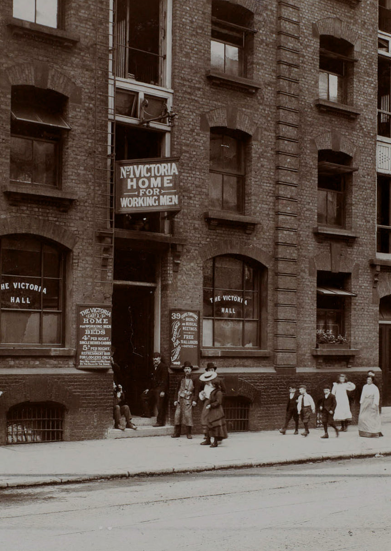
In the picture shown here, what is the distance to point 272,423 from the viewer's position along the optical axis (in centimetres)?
2202

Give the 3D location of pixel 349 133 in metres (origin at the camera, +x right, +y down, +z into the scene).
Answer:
(4.45, -4.12, 24.27)

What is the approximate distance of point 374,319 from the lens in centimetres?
2455

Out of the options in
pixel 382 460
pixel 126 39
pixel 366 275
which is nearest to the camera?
pixel 382 460

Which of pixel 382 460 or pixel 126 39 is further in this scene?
pixel 126 39

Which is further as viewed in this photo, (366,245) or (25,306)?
(366,245)

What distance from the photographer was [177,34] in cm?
2068

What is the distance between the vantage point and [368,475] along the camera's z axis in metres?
14.2

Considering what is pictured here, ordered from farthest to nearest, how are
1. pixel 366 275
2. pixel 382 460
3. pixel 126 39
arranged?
pixel 366 275 > pixel 126 39 > pixel 382 460

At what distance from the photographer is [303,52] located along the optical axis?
23.2 m

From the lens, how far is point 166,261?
2045 cm

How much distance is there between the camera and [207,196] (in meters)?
21.2

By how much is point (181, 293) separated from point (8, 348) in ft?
15.5

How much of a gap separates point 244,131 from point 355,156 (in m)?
4.21

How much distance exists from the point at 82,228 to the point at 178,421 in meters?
4.93

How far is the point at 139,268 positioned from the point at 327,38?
921cm

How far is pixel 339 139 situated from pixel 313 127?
964 millimetres

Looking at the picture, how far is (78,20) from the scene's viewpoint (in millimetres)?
19022

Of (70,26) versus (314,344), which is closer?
(70,26)

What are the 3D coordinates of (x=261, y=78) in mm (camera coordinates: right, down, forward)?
(1761, -5258, 22372)

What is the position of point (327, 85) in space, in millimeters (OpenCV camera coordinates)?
(3827, -5506, 24247)

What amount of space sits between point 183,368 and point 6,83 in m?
7.57

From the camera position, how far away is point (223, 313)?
2167 centimetres
